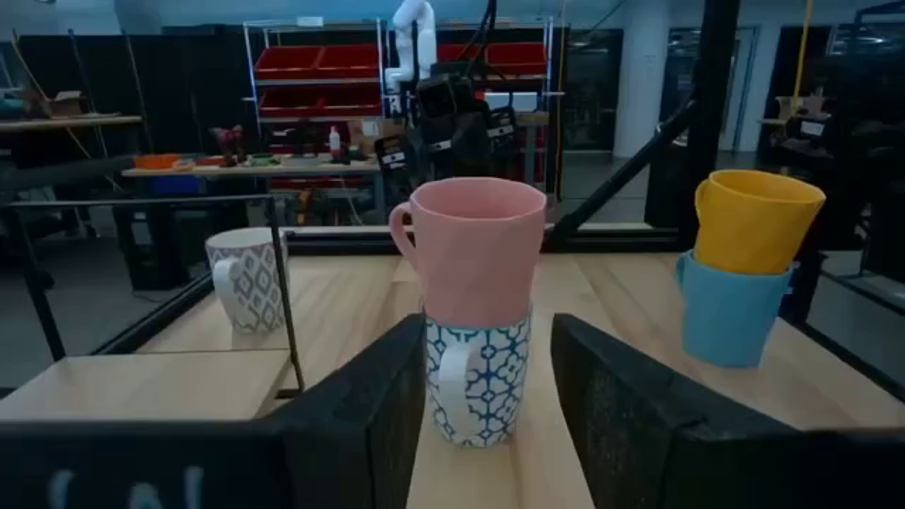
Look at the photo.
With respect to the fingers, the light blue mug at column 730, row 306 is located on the right.
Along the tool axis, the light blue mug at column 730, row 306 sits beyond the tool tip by 28 centimeters.
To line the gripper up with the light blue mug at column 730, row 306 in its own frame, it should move 24 centimeters right and 13 centimeters down.
